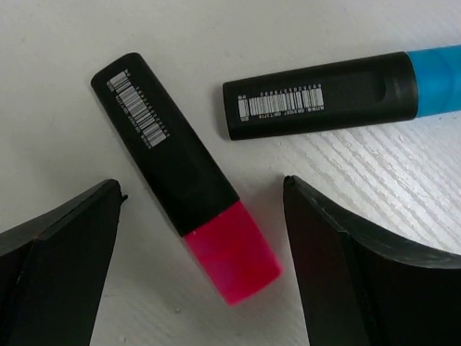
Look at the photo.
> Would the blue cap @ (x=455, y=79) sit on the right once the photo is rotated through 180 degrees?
No.
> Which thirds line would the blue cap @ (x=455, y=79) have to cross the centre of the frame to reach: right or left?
Left.
